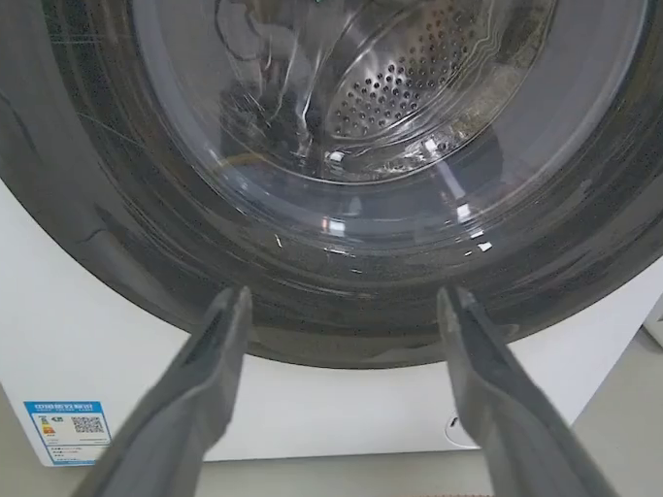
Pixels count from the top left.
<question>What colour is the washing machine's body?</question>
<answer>White</answer>
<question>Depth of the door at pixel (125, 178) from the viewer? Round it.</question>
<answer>about 30 centimeters</answer>
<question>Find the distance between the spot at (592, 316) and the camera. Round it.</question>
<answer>about 44 centimeters</answer>
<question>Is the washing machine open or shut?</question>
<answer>The washing machine is shut.</answer>
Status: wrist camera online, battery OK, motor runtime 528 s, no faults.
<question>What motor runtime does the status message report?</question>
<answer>The reported motor runtime is 528 s.</answer>
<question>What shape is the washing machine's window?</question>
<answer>The window is round.</answer>
